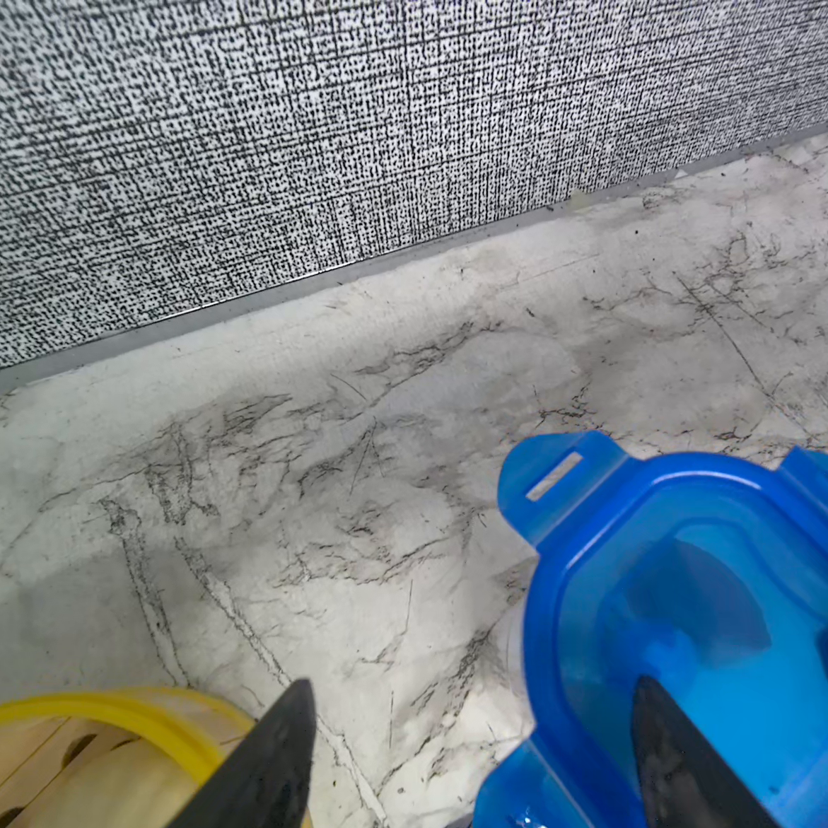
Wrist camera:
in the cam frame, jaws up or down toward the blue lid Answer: Up.
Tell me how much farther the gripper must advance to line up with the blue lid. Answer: About 20 millimeters.
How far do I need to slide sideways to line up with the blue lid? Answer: Right: 58 millimeters.
